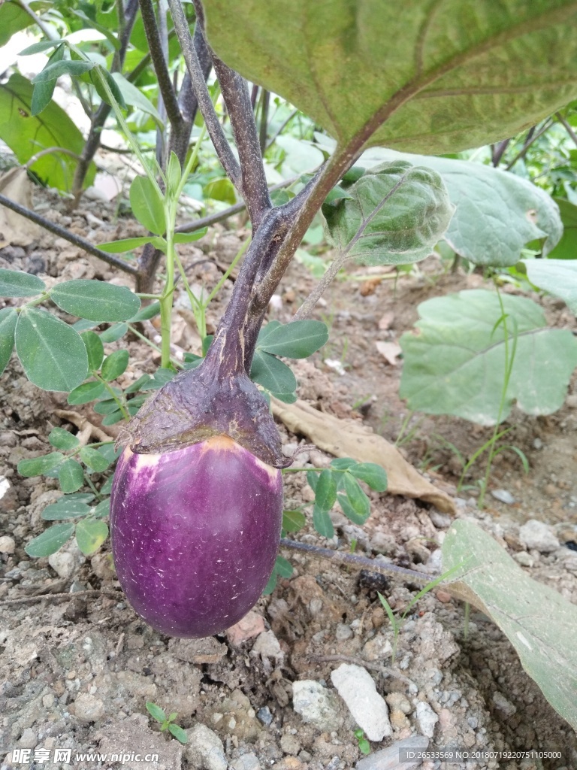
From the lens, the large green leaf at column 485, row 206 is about 69.3 centimetres away.
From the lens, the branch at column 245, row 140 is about 44.9 centimetres away.
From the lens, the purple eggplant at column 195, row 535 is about 40.4 centimetres away.
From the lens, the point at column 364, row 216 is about 50.9 centimetres away.
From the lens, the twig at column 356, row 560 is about 53.8 centimetres away.
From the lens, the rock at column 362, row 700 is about 48.9 centimetres away.
